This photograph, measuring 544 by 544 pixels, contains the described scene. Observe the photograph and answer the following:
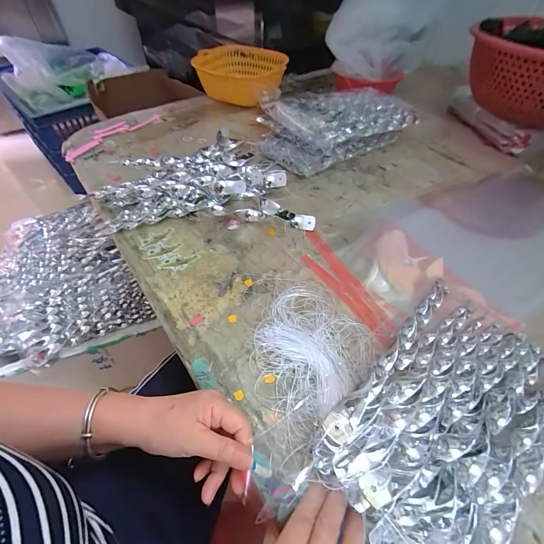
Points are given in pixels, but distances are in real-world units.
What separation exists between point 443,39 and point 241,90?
23.01 inches

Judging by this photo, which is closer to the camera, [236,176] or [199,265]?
[199,265]

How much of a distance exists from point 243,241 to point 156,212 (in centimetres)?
15.6

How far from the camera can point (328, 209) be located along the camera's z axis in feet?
1.841

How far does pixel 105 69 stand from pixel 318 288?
208.4 cm

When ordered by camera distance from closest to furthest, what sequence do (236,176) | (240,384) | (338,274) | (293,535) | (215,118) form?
(293,535) < (240,384) < (338,274) < (236,176) < (215,118)

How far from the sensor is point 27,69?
1.590 meters

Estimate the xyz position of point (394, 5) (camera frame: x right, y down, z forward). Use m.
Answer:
(0.280, -0.609, 0.698)

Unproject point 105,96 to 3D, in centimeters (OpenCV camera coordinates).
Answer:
(-74.7, -78.9, 136.7)

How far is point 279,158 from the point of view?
0.645 meters

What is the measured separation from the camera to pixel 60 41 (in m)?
1.887

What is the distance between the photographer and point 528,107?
62.2cm

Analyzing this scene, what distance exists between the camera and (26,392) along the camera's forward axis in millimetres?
282

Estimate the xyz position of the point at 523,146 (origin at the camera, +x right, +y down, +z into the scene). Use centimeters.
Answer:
(57.1, -28.4, 69.1)

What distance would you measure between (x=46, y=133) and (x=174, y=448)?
5.505ft

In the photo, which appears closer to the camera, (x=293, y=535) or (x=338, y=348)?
(x=293, y=535)

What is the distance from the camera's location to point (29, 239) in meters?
0.898

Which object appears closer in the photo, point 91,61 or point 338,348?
point 338,348

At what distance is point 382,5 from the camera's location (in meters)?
0.685

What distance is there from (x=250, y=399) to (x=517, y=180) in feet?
2.313

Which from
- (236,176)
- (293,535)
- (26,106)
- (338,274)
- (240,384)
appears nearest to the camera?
(293,535)

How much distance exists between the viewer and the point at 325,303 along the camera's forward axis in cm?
42.1

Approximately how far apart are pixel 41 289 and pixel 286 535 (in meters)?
0.815
